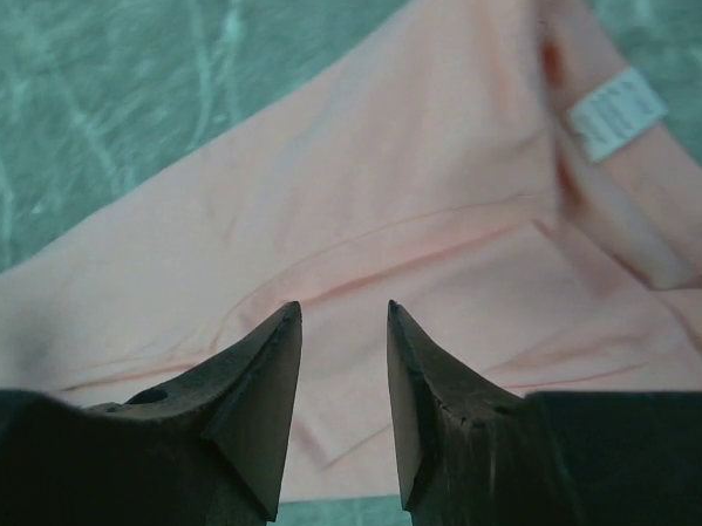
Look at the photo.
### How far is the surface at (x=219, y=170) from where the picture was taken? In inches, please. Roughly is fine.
11 inches

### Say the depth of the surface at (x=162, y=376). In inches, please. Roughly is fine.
13 inches

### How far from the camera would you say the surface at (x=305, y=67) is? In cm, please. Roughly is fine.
26 centimetres

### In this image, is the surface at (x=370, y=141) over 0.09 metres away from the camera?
Yes

